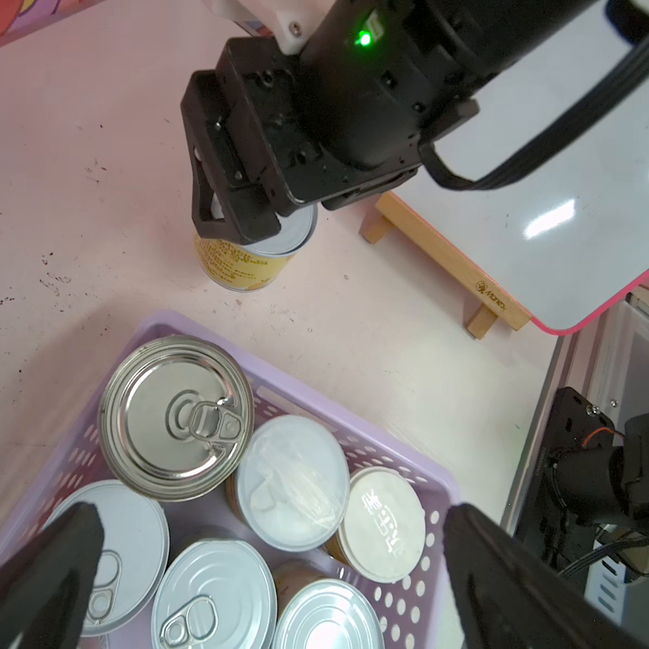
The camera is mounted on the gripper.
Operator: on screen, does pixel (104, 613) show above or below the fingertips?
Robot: In the camera image, pixel (104, 613) is below the fingertips.
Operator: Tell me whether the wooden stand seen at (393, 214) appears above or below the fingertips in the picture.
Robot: In the picture, the wooden stand seen at (393, 214) is above the fingertips.
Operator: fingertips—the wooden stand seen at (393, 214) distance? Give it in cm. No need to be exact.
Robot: I'd put it at 35 centimeters.
